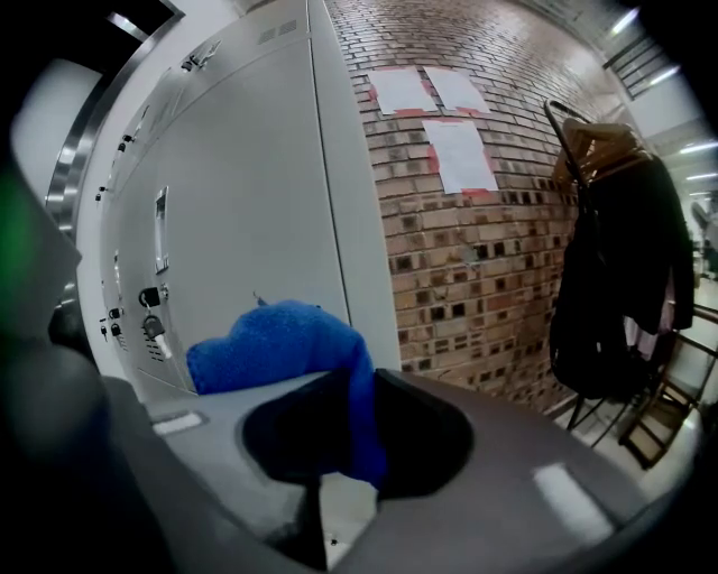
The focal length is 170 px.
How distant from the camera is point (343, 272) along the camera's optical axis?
0.116 metres

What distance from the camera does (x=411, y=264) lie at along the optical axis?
51.7 cm

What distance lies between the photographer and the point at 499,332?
1.695 ft

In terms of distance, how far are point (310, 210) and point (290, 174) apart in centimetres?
3.5

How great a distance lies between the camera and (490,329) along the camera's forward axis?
0.519m

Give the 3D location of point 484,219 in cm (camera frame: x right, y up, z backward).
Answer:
(41.5, 22.7, -47.1)

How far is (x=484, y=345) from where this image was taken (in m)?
0.529

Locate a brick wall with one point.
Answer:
(481, 223)

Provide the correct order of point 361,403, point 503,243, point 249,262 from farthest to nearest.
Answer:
point 503,243
point 249,262
point 361,403

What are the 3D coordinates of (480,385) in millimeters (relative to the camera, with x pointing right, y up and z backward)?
(494, -403, -551)

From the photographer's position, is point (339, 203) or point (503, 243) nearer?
point (339, 203)

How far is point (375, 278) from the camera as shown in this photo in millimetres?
113

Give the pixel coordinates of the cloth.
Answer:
[286,342]

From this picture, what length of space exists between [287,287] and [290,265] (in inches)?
0.67

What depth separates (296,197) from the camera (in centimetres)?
11.1

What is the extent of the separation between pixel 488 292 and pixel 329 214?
611mm

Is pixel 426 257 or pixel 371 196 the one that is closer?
pixel 371 196

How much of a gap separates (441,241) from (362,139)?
18.72 inches

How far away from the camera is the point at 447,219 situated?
19.13 inches
